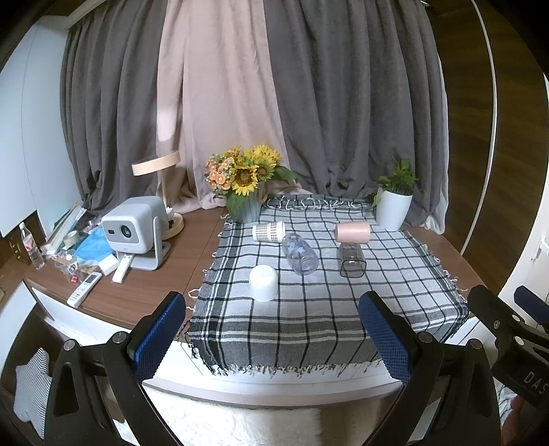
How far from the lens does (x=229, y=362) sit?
416 millimetres

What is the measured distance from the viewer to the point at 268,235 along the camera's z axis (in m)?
0.624

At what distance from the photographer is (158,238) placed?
528 mm

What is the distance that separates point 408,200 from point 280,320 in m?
0.598

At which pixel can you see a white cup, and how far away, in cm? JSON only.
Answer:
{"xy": [263, 283], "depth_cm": 43.6}

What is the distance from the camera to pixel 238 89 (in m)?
0.627

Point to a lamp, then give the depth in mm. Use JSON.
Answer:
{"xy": [155, 166], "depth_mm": 545}

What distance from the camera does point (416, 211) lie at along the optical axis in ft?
2.353

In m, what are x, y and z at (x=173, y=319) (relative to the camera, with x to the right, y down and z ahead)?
(-0.048, 0.042, 0.089)

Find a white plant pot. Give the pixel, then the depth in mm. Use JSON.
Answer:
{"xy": [393, 209], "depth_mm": 664}

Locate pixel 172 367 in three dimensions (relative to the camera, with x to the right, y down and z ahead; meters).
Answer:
(-0.298, 0.403, 0.486)

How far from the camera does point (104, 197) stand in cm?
78.6

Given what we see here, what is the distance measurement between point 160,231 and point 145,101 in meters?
0.565

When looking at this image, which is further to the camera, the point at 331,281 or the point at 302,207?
the point at 302,207

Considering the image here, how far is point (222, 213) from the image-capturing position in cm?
85.1

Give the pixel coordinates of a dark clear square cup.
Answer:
(351, 260)

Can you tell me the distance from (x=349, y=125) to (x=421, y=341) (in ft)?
2.642

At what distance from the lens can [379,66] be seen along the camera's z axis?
538 mm

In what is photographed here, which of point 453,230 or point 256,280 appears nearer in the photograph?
point 256,280

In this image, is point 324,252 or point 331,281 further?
point 324,252

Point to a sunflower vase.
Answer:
(245, 202)

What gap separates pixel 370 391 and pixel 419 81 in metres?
1.164

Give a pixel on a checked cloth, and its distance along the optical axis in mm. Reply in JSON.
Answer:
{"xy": [309, 319], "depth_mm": 408}
